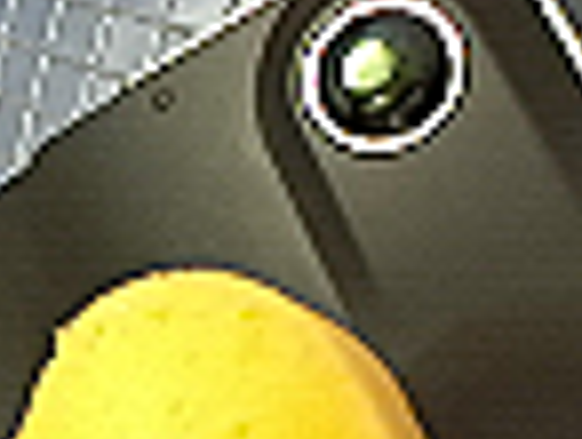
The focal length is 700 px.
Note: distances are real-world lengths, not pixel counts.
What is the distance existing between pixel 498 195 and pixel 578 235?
2.6 centimetres

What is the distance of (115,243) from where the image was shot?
303 mm

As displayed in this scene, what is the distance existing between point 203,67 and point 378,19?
7.5cm

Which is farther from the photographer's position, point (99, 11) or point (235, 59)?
point (99, 11)

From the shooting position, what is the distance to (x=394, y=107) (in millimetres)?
249

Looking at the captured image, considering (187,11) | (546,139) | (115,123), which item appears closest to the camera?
(546,139)

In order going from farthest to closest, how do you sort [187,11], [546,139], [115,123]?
1. [187,11]
2. [115,123]
3. [546,139]

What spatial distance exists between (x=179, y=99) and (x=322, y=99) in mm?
66

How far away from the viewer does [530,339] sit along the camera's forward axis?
9.83 inches

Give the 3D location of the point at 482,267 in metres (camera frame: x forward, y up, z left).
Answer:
(0.254, -0.017, -0.062)

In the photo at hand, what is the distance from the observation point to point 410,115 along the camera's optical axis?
0.253 metres

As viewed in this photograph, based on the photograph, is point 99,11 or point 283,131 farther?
point 99,11

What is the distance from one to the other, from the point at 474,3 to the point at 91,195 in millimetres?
167

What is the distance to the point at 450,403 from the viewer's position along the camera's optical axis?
0.256 m

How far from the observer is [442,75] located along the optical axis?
25.2 centimetres

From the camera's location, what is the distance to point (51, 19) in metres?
0.611

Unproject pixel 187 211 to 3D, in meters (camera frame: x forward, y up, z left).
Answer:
(0.291, 0.003, 0.044)

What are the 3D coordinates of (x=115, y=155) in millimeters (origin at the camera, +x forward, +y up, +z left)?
(304, 29, 78)

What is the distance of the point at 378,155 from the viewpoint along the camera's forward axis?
26.3 centimetres

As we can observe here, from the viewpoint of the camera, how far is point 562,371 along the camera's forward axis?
246mm

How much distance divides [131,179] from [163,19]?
32.2cm

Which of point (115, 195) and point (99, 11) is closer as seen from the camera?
point (115, 195)

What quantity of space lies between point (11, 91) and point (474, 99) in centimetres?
49.9
